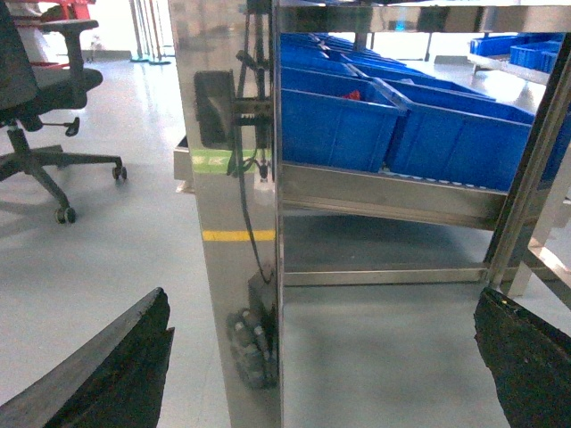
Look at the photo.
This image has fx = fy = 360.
- the black office chair at pixel (36, 98) camera distance: 111.5 centimeters
- point (537, 211) depth estimate: 76.6 centimeters
- range to point (20, 61): 106.2 centimeters
- est. distance the black office chair at pixel (36, 98) to point (509, 369): 140.2 centimeters
- point (94, 412) depth: 6.6 centimeters
- point (509, 369) depth: 8.6 centimeters
- point (59, 373) or point (123, 176) in front: point (59, 373)
- camera depth of point (461, 275): 93.7 centimeters
